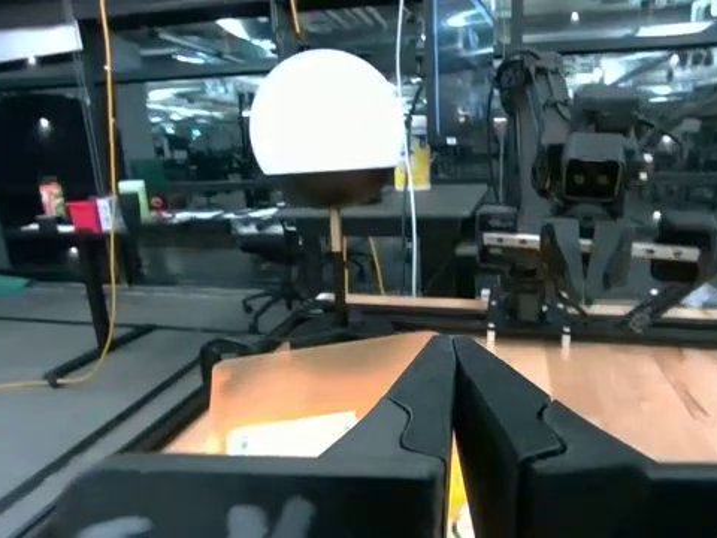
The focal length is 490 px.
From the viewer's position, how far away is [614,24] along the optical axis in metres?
3.125

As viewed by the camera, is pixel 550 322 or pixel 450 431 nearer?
pixel 450 431

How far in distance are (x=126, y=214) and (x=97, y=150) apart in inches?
71.33

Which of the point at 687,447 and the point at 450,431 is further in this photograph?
the point at 687,447

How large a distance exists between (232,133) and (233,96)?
28.0cm

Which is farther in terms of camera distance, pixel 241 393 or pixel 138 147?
pixel 138 147

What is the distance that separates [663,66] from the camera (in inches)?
123.18

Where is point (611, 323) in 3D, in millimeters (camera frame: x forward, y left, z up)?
(691, -378, -81)

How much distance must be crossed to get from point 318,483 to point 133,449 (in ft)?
1.682

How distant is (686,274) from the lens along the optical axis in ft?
1.229

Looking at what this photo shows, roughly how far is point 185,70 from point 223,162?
2.445ft

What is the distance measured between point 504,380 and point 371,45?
145.45 inches

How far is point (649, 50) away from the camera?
311.3cm

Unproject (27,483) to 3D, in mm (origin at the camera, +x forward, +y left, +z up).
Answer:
(1867, 1223, -796)

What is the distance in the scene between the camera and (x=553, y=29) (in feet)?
10.545

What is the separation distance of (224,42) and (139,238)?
6.723 ft

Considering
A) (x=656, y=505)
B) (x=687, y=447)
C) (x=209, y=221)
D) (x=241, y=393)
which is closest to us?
(x=656, y=505)

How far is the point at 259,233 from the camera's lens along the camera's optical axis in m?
2.256

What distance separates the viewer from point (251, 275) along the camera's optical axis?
4.025m

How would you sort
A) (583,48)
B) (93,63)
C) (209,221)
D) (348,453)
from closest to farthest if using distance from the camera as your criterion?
(348,453), (209,221), (583,48), (93,63)

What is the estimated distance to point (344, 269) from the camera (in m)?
0.699

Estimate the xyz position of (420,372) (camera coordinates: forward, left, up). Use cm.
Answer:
(8.3, -1.1, -1.8)

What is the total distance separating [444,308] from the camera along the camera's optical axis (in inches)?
32.27
